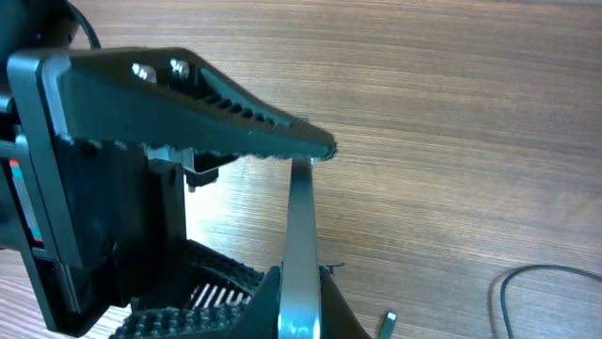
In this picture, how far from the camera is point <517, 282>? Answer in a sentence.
From the viewpoint of this photo, point <517, 282> is 34.4 cm away.
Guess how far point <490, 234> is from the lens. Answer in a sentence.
The distance from the camera to point <490, 234> comes out to 36.2 cm.
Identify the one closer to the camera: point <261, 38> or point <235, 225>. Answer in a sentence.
In this photo, of point <261, 38> and point <235, 225>, the one closer to the camera is point <235, 225>.
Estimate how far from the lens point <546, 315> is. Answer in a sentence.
Point <546, 315> appears at a camera distance of 33.2 cm.
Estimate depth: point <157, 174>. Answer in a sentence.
The scene depth at point <157, 174> is 14.0 cm.
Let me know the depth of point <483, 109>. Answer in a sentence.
The camera is separated from point <483, 109> by 41.1 cm.
